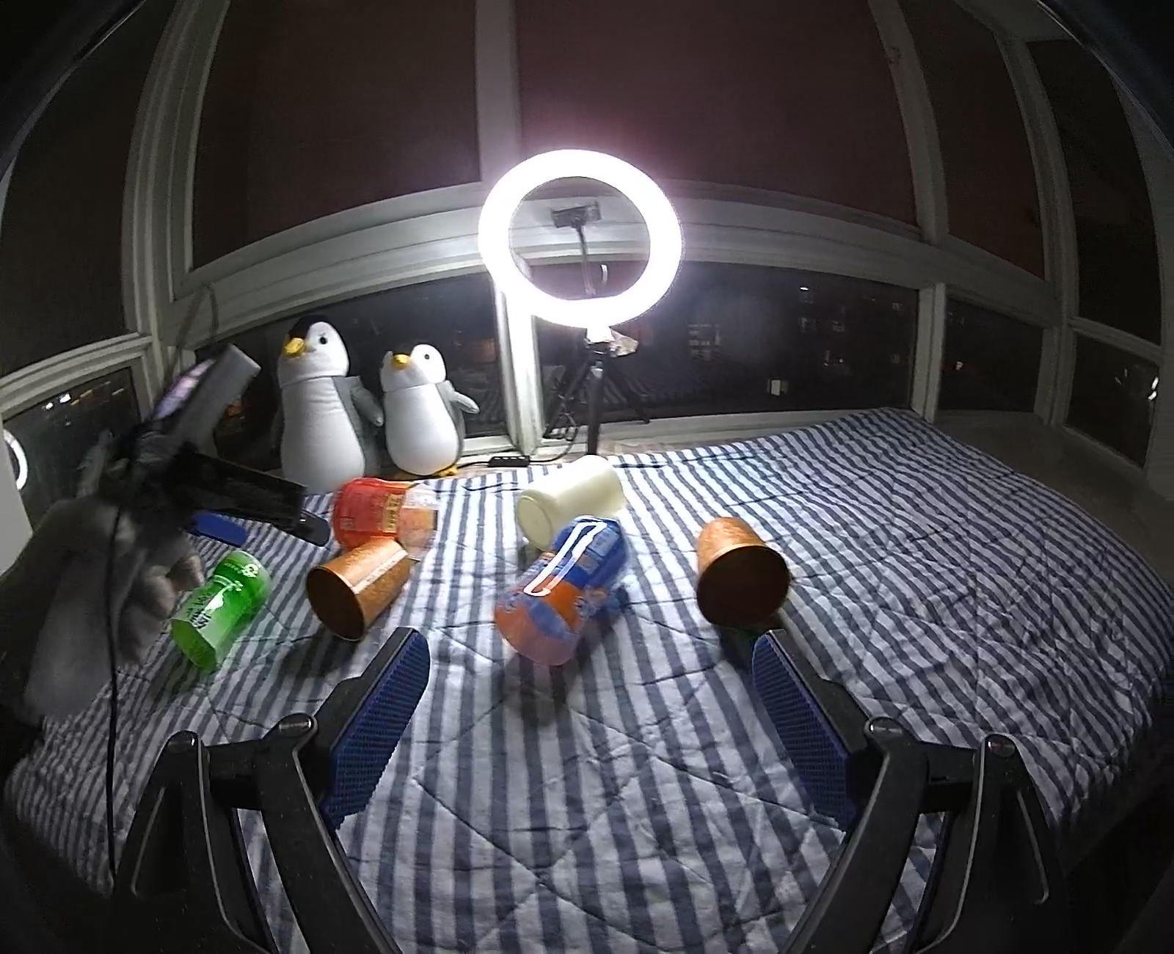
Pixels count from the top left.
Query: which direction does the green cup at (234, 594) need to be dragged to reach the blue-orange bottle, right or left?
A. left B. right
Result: B. right
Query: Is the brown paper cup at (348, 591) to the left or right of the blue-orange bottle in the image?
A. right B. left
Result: B. left
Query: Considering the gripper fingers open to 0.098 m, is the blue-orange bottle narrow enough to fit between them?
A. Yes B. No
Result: A. Yes
